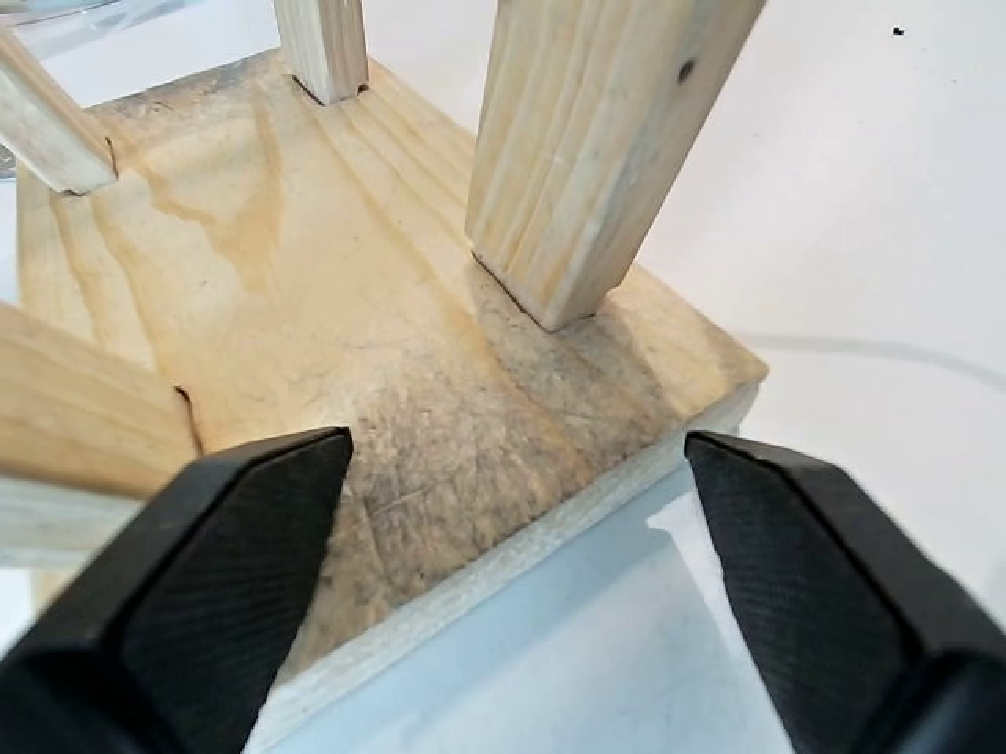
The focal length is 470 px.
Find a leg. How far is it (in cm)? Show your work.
Position in the image: (599, 140)
Edge pixels: (487, 79), (676, 175)
Span in pixels = √((676 − 487)² + (175 − 79)²) = 212 px
Real span ≈ 4.3 cm
Depth = focal length × real span ÷ span in pixels = 470 × 4.3 ÷ 212 = 9.5 cm
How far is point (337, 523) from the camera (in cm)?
9.1
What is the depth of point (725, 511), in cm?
8.4
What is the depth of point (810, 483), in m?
0.066
